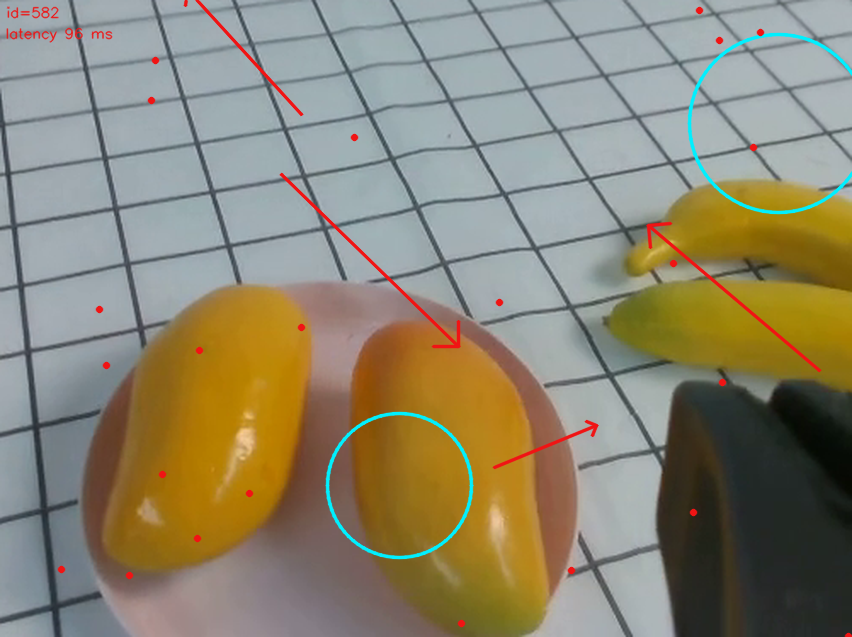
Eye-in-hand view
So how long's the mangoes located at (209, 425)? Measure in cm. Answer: 10.7cm
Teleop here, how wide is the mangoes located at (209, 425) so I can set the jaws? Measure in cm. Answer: 6.1cm
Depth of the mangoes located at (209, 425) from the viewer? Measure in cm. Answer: 35.4cm
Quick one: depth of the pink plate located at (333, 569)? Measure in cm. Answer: 37.6cm
